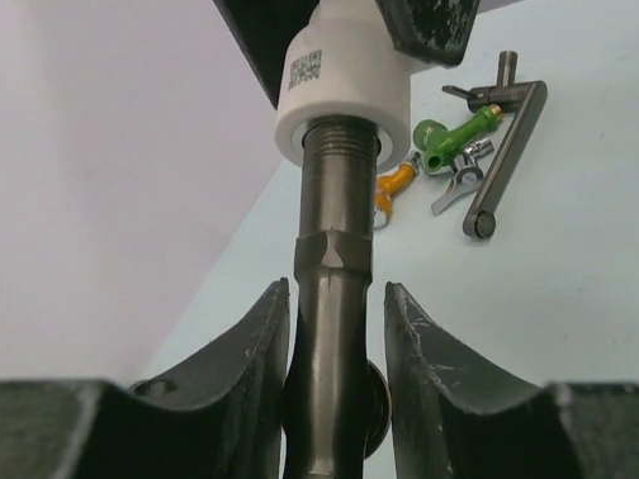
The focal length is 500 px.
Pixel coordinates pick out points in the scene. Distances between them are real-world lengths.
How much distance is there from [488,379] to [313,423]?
0.040 metres

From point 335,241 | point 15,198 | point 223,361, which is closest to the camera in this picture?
point 223,361

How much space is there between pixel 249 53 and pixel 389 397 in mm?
125

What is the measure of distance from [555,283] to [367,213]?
0.316 m

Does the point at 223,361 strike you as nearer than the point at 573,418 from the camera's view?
No

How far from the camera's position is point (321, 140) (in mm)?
128

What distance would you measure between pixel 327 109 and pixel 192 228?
2.197 ft

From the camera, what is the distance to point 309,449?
0.326ft

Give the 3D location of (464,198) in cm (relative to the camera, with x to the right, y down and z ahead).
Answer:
(15.1, -4.3, 50.9)

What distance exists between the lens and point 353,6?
0.444 feet

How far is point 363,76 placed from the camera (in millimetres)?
126

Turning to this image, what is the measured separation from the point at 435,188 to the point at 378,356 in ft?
1.579

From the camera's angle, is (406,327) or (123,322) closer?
(406,327)

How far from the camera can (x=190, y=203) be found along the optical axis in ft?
2.495

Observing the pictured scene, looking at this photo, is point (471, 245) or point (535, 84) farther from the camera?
point (535, 84)

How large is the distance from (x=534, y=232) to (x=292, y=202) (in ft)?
1.296

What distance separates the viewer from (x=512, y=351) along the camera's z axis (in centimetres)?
37.5

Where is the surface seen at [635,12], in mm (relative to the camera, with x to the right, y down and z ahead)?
(337, -242, 503)

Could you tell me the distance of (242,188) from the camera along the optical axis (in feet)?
2.662

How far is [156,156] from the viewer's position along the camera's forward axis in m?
0.722

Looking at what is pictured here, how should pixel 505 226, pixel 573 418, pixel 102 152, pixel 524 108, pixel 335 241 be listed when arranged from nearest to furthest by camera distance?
pixel 573 418 → pixel 335 241 → pixel 505 226 → pixel 524 108 → pixel 102 152

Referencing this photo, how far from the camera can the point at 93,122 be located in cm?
66.9

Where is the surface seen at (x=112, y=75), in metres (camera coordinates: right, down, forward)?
(-0.279, -0.222, 0.678)
